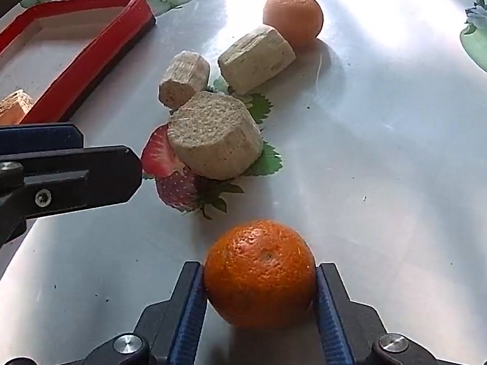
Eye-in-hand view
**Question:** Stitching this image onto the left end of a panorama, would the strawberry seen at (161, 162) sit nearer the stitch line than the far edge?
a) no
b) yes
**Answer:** a)

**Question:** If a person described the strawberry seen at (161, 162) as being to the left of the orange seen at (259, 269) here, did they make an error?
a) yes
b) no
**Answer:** b)

